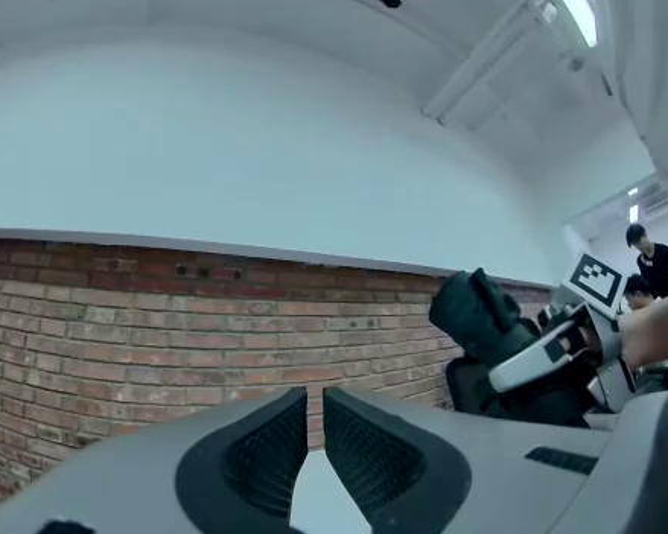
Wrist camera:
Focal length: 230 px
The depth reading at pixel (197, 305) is 66.1 cm.
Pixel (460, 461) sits 4.7 cm from the camera.
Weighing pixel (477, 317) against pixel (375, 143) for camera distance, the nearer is pixel (477, 317).
